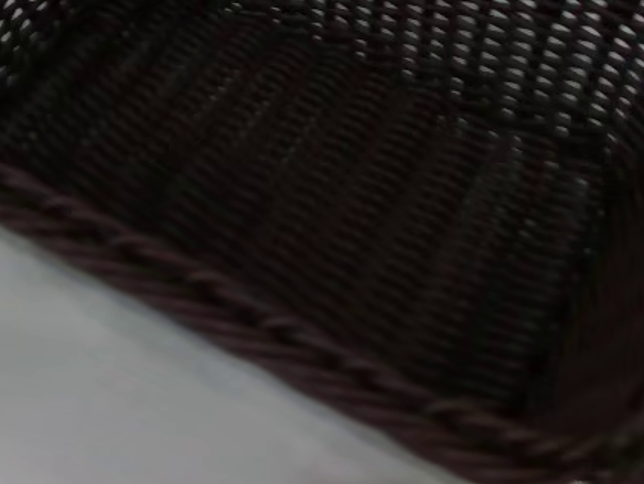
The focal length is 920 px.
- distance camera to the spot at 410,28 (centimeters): 40.0
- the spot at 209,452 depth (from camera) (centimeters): 34.3
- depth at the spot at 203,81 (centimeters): 41.3
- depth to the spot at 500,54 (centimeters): 38.8
